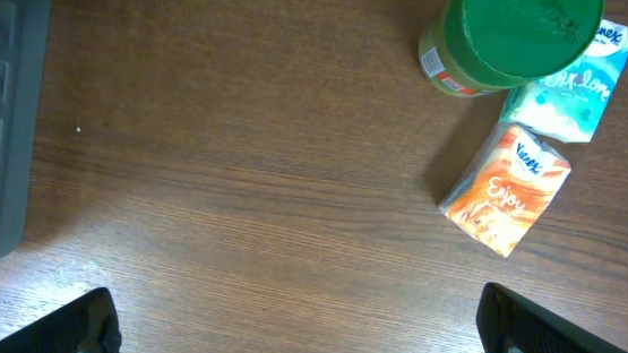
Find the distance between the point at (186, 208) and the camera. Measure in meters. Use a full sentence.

The camera is separated from the point at (186, 208) by 0.282 m.

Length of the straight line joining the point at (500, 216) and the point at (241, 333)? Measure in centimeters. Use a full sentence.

The estimated distance from the point at (241, 333) to the point at (500, 216) is 21.1 cm.

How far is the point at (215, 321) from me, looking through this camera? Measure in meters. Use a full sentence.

The camera sees the point at (215, 321) at a depth of 0.290 m.

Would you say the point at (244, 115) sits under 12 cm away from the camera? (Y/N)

N

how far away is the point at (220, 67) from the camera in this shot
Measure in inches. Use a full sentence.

Measured from the camera, the point at (220, 67) is 10.7 in away.

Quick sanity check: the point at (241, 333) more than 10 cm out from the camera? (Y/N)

Y

